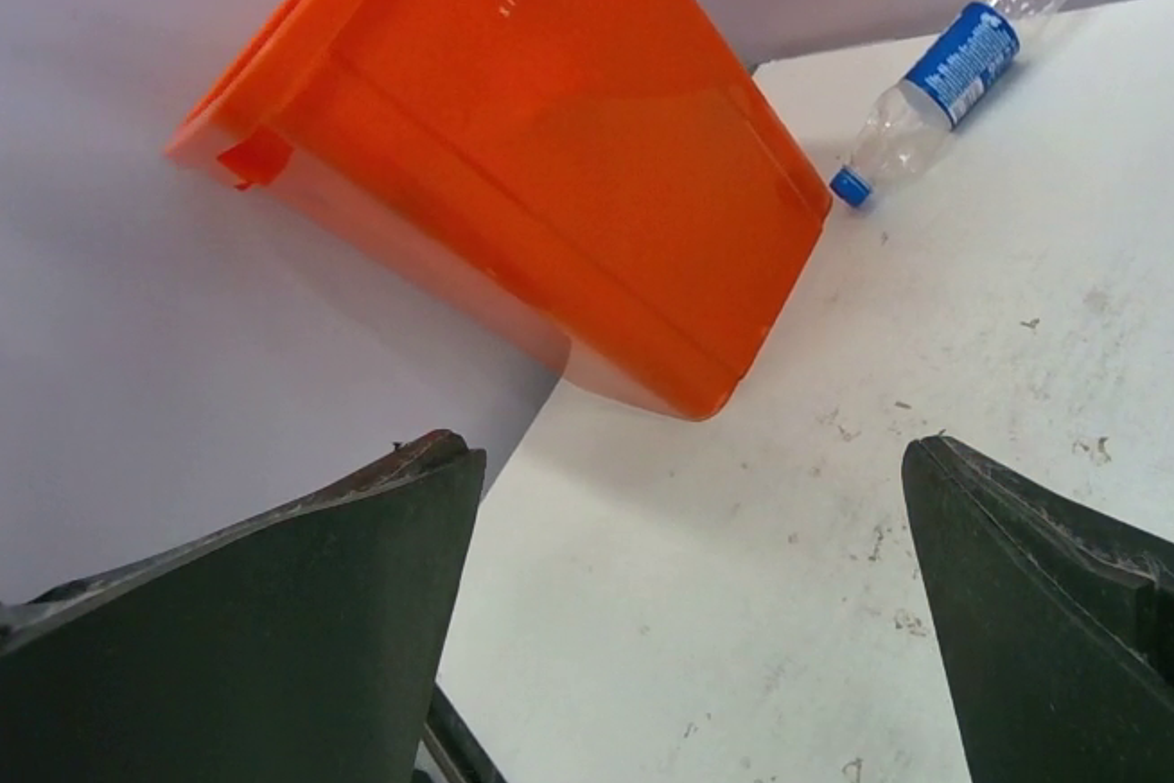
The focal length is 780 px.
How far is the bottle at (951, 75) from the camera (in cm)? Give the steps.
Physical size: about 5.3 cm
Edge pixels: (925, 54), (979, 98)
Apparent size = sqrt((979 - 925)^2 + (98 - 54)^2) = 70 px
Depth = focal length * physical size / apparent size = 780 * 5.3 / 70 = 59.1 cm
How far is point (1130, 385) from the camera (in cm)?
41.1
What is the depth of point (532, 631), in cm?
60.7
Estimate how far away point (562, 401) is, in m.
0.763
